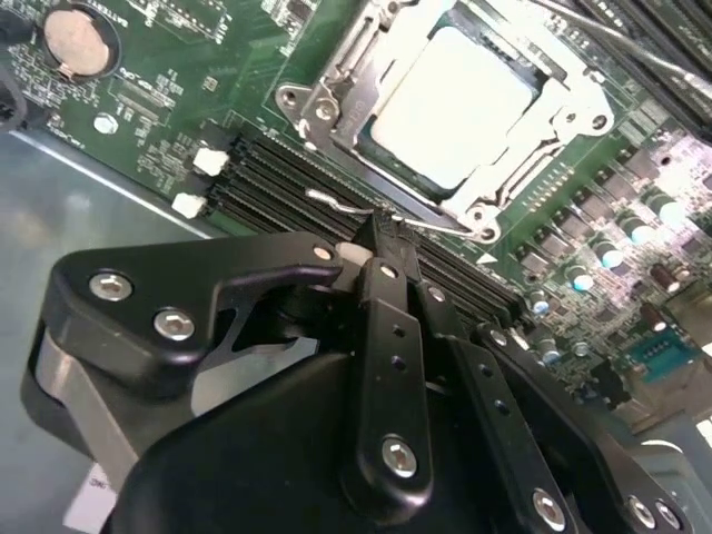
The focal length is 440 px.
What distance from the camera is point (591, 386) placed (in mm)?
224

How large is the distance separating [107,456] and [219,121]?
12.5 cm

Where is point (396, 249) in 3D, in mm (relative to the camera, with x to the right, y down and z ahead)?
(13, -5, 139)

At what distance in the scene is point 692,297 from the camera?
0.617ft

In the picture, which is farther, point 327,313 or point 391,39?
point 391,39

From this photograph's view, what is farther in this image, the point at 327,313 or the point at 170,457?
the point at 327,313

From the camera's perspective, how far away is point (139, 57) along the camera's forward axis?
149mm

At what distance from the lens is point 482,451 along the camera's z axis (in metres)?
0.074

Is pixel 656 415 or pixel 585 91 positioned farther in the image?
pixel 656 415

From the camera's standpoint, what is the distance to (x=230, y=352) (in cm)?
9.6

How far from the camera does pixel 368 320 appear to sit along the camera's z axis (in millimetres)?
91

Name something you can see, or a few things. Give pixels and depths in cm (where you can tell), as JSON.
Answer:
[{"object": "thin wire locking lever", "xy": [324, 198]}, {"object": "cpu cover", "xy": [557, 129], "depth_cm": 15.2}]

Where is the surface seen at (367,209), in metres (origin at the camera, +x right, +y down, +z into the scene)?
(0.005, -0.022, 0.176)

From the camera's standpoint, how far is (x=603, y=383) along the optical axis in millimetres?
215

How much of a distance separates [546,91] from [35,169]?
17.7 centimetres

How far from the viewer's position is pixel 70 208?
0.153 m

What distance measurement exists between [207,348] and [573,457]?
7.7 cm

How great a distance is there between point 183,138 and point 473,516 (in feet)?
0.503
